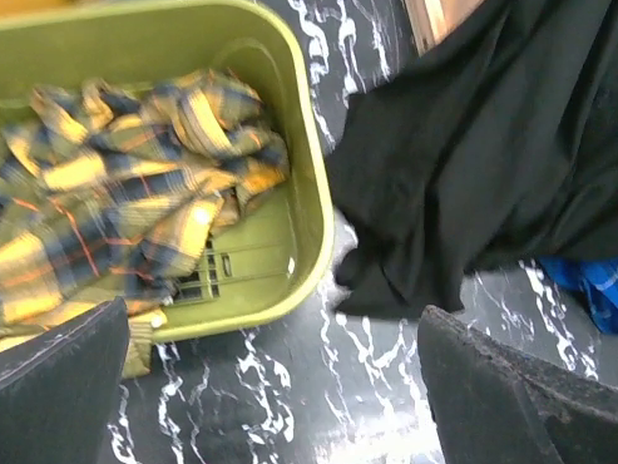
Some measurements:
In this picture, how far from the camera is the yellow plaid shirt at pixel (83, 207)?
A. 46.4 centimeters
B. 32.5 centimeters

A

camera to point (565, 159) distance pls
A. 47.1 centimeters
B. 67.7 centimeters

A

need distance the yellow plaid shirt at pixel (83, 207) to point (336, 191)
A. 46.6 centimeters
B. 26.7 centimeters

B

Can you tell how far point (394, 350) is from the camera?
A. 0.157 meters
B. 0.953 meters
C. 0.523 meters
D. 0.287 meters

C

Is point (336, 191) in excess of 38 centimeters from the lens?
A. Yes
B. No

A

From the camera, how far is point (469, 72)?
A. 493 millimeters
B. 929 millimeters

A

